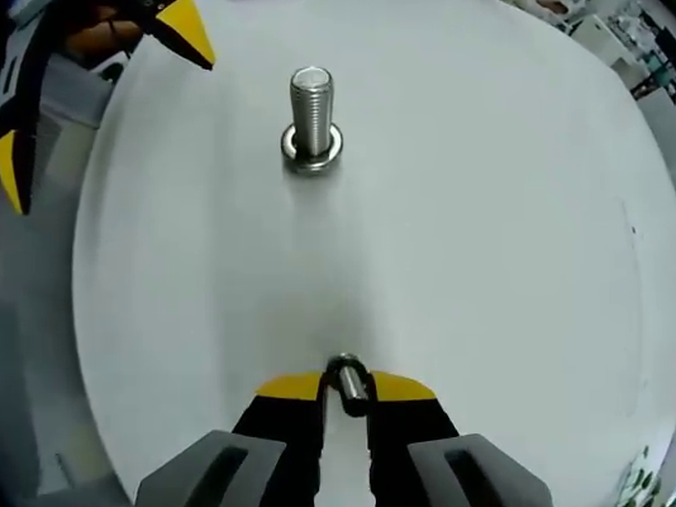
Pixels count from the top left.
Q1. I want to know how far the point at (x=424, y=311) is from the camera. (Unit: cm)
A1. The point at (x=424, y=311) sits about 14.6 cm away.

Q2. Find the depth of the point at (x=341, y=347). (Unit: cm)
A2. The point at (x=341, y=347) sits about 13.9 cm away.

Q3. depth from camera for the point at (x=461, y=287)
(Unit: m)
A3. Looks like 0.150 m.

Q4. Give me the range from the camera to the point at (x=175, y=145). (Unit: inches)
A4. The camera is 6.2 in from the point at (x=175, y=145).

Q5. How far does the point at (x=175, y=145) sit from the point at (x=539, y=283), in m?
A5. Close to 0.283 m.

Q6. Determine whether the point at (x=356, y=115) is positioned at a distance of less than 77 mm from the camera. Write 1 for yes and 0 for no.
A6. 0

